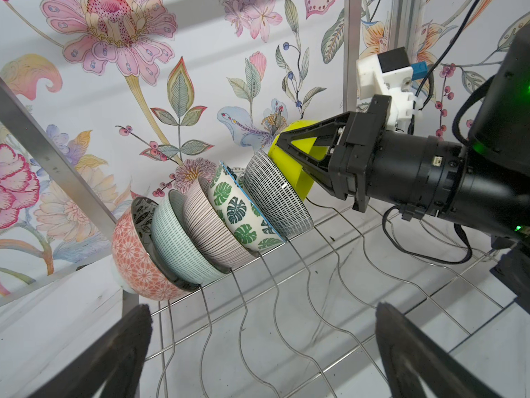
Prompt: distance from fingertips to the black-and-white bowl near [276, 196]? Give it in mm.
Response: Approx. 159 mm.

